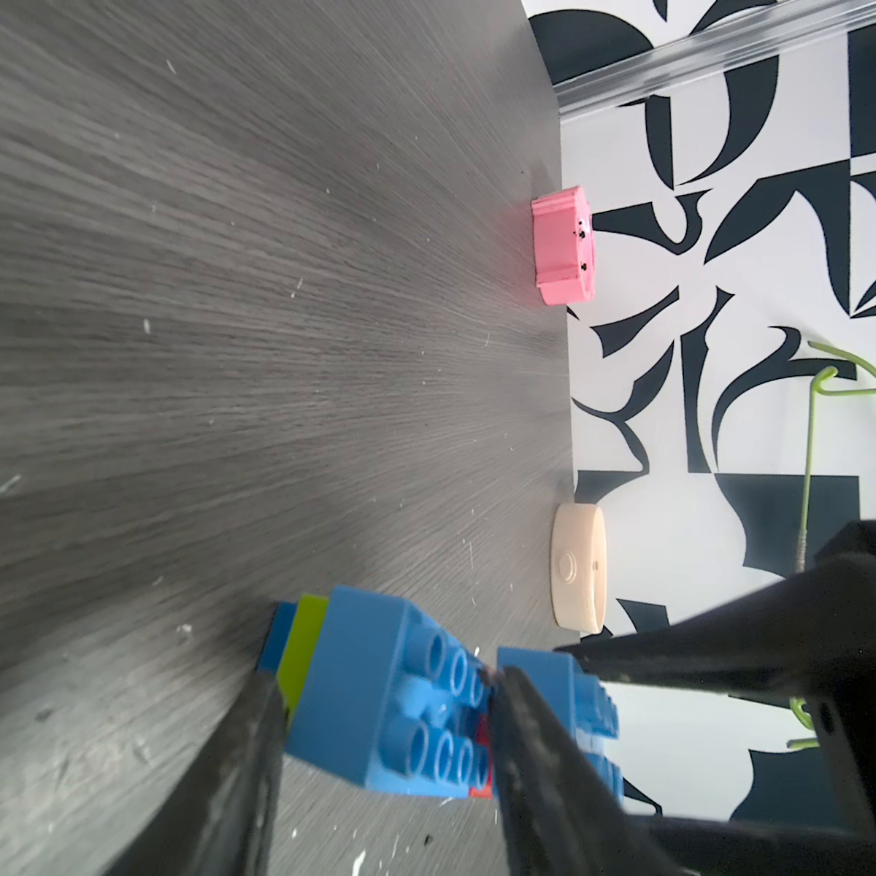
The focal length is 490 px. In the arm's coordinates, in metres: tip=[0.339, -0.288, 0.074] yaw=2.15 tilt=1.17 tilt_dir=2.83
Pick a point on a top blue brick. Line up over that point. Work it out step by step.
Top blue brick: at (392, 707)
Where the gripper would land: (379, 698)
Offset right in the picture ≈ -0.010 m (measured in the arm's xy plane; from this camera angle, the point appears right of the landing spot)
Offset up in the picture ≈ 0.003 m
Picture right, in the arm's axes = (cos(yaw), sin(yaw)) = (cos(2.15), sin(2.15)) = (-0.547, 0.837)
Picture up, in the arm's axes = (-sin(yaw), cos(yaw)) = (-0.837, -0.547)
Move = offset right × picture right + offset up × picture up = -0.010 × (-0.547, 0.837) + 0.003 × (-0.837, -0.547) = (0.003, -0.010) m
New position = tip + move = (0.339, -0.288) + (0.003, -0.010) = (0.342, -0.298) m
Length of the move = √(0.003² + (-0.010)²) = 0.010 m
Already lined up (within 0.02 m)? 0.010 < 0.02, so yes
